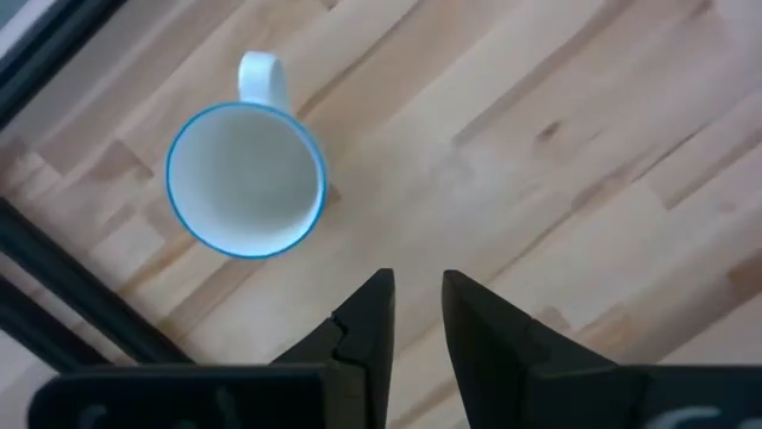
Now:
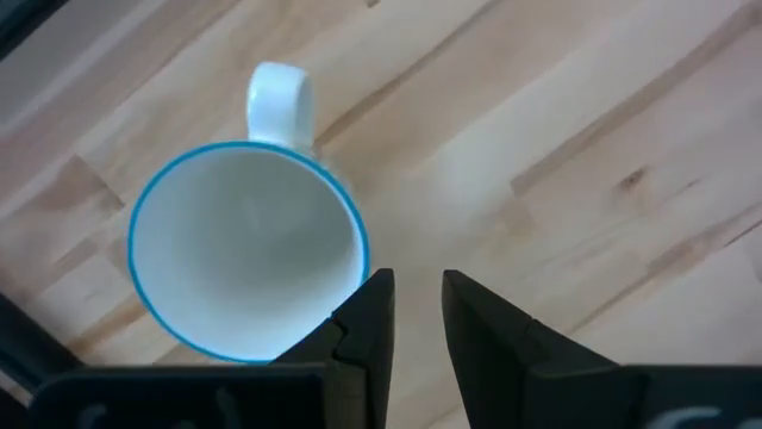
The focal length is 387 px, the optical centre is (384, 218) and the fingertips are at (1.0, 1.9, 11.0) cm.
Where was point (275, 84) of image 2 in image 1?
[256, 64]
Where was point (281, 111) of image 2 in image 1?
[261, 81]
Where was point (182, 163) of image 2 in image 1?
[194, 123]
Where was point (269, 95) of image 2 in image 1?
[252, 72]
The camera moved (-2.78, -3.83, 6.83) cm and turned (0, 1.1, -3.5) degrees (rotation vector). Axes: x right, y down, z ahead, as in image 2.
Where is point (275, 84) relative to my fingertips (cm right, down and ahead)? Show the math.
Same point in image 1: (256, 64)
Lens distortion: small
Corrected for the turn = (256, 64) rotated by (0, -1.1, 3.5) degrees = (257, 55)
Shift in y = 55 - 84 = -29 px
Pixels from centre = 55 - 218 = -163 px
Depth = (focal length · move down - pixels from centre · move ahead) / shift = (387 · (-3.83) - (-163) · 6.83) / (-29) = (-1482.21 - (-1113.29)) / (-29) = -368.92 / (-29) = 12.7 cm
Right of the camera = (x - centre x) · depth / focal length = (275 - 384) · 12.7 / 387 = -3.6 cm
Down from the camera = (y - centre y) · depth / focal length = (84 - 218) · 12.7 / 387 = -4.4 cm
Offset = (right, down, depth) - fingertips = (-3.6, -4.4, 12.7) - (1.0, 1.9, 11.0) = (-4.6, -6.3, 1.7) cm
Between the fingers? no
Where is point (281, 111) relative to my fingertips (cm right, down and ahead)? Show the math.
Same point in image 1: (261, 81)
Lens distortion: small
Corrected for the turn = (261, 81) rotated by (0, -1.1, 3.5) degrees = (261, 73)
Shift in y = 73 - 111 = -38 px
Pixels from centre = 73 - 218 = -145 px
Depth = (focal length · move down - pixels from centre · move ahead) / shift = (387 · (-3.83) - (-145) · 6.83) / (-38) = (-1482.21 - (-990.35)) / (-38) = -491.86 / (-38) = 12.9 cm
Right of the camera = (x - centre x) · depth / focal length = (281 - 384) · 12.9 / 387 = -3.4 cm
Down from the camera = (y - centre y) · depth / focal length = (111 - 218) · 12.9 / 387 = -3.6 cm
Offset = (right, down, depth) - fingertips = (-3.4, -3.6, 12.9) - (1.0, 1.9, 11.0) = (-4.4, -5.5, 1.9) cm
Between the fingers? no
